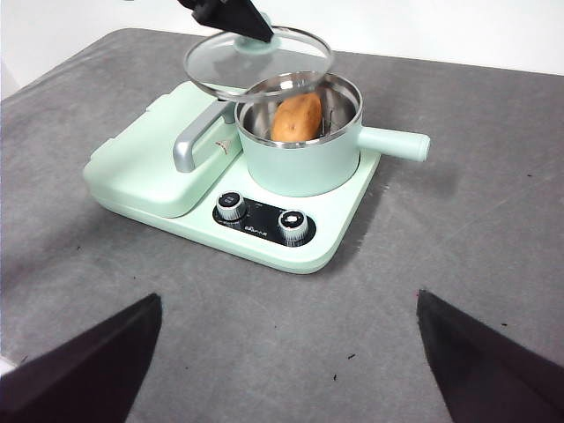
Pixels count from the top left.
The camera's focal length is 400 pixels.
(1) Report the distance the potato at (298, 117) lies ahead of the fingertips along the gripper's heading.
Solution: 37.5 cm.
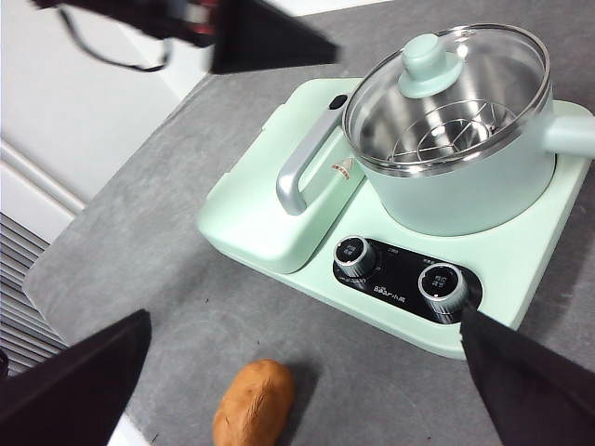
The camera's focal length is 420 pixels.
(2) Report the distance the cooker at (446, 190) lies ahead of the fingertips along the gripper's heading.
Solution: 18.8 cm.
